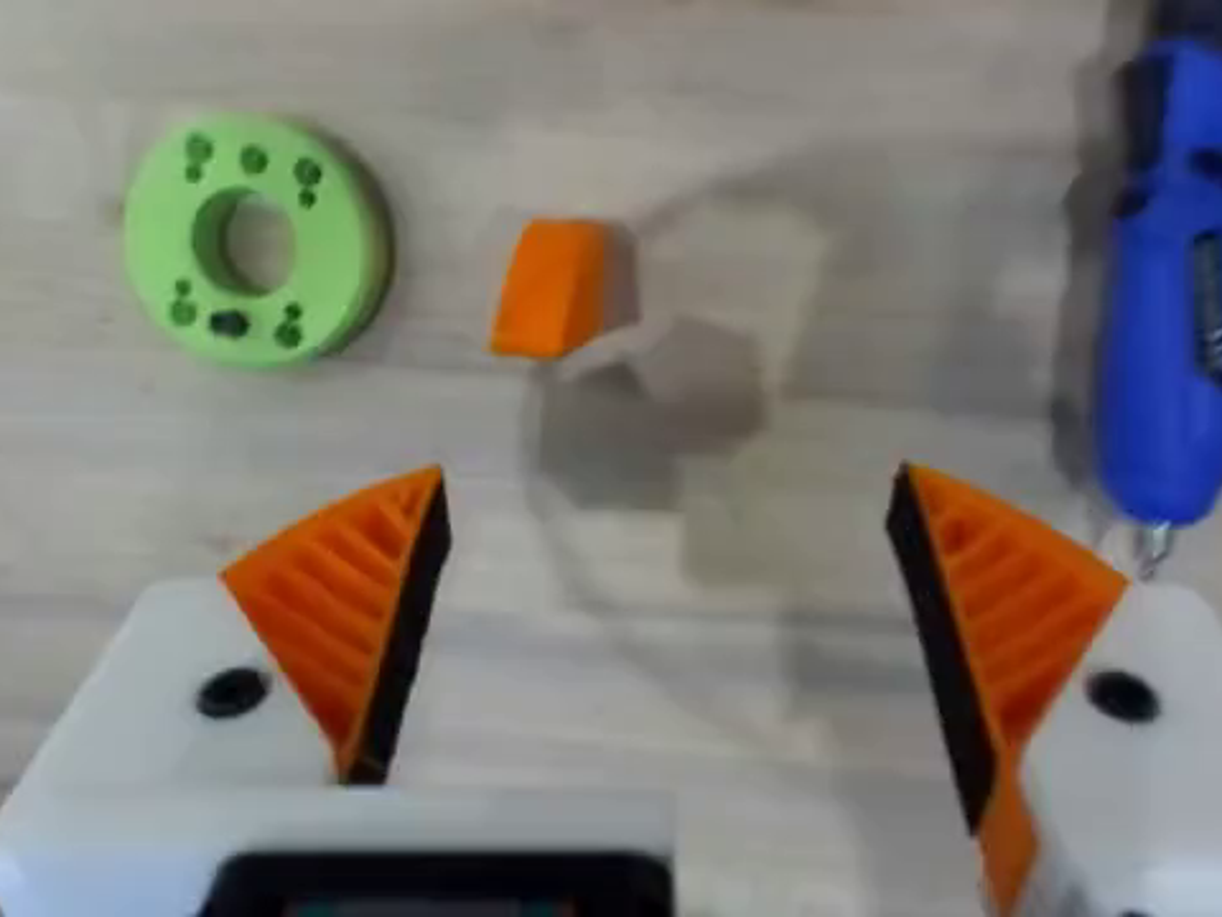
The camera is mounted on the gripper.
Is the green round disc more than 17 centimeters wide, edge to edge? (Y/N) N
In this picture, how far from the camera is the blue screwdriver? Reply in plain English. Measured from the camera, the blue screwdriver is 28.1 centimeters away.
